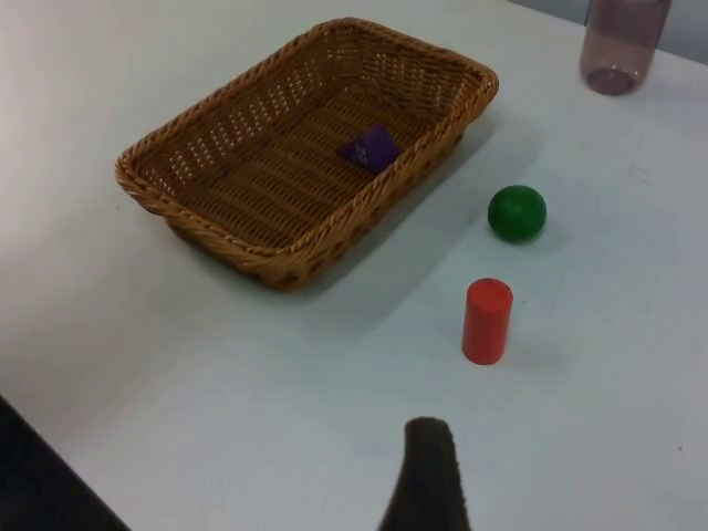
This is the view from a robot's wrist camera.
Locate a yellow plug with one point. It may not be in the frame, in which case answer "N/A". N/A
Where in the image do you see a red cylinder, and how far from the camera (in millimeters)? It may not be in the frame, in which case answer "N/A". (487, 321), 423 mm
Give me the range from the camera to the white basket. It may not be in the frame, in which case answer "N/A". N/A
